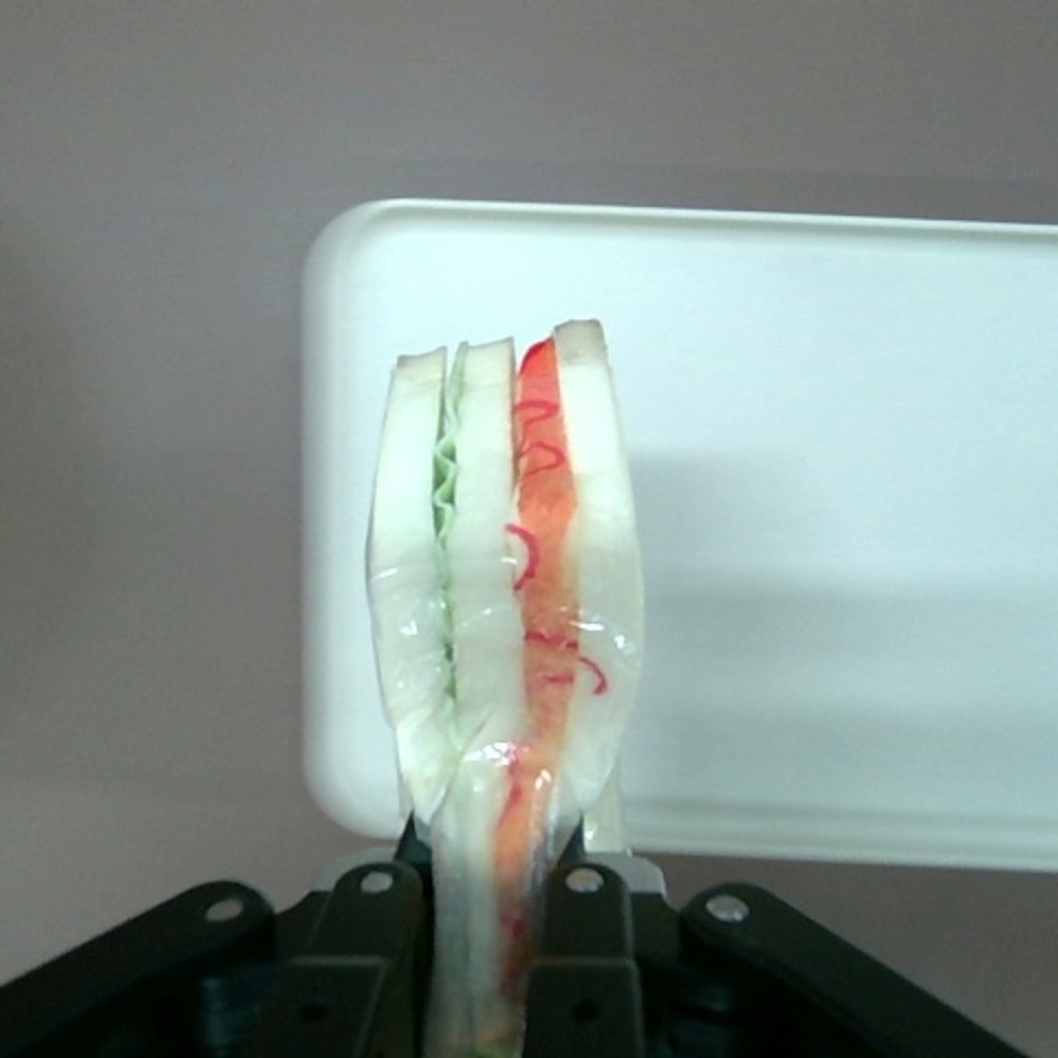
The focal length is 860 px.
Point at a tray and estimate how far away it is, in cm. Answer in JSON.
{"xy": [920, 510], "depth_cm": 35.2}
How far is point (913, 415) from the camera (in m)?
0.35
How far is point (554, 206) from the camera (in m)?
0.34
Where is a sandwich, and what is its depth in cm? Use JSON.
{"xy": [505, 642], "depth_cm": 13.2}
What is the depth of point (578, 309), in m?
0.35
